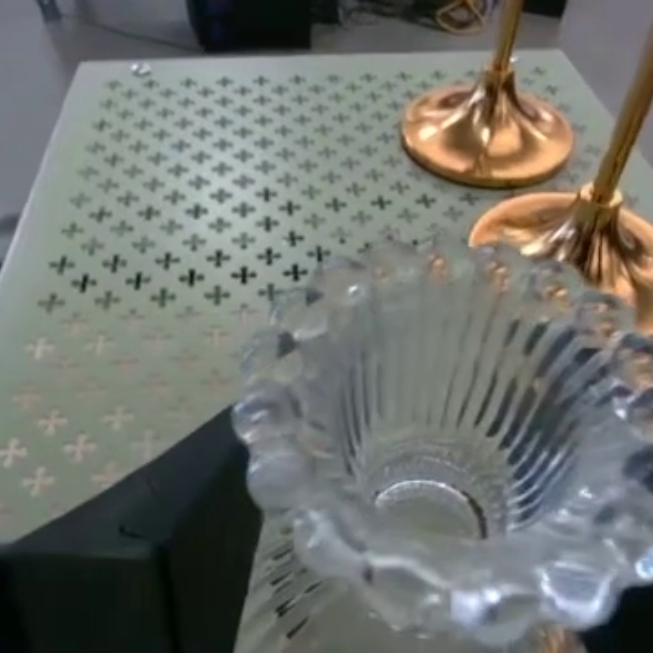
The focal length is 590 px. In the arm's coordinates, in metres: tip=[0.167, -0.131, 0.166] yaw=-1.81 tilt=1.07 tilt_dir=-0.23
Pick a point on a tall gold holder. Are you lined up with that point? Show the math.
Tall gold holder: at (487, 135)
Going straight down, the gripper lands at: (405, 423)
Offset right in the picture ~ 0.042 m
Offset up in the picture ~ 0.141 m
Picture right, in the arm's axes = (cos(yaw), sin(yaw)) = (cos(-1.81), sin(-1.81)) = (-0.237, -0.972)
Picture up, in the arm's axes = (-sin(yaw), cos(yaw)) = (0.972, -0.237)
Move = offset right * picture right + offset up * picture up = 0.042 * (-0.237, -0.972) + 0.141 * (0.972, -0.237) = (0.127, -0.074) m
Target = tip + move = (0.167, -0.131) + (0.127, -0.074) = (0.294, -0.205) m
Length of the move = sqrt(0.127**2 + (-0.074)**2) = 0.147 m
Lined up (within 0.02 m)? 0.147 >= 0.02, so no
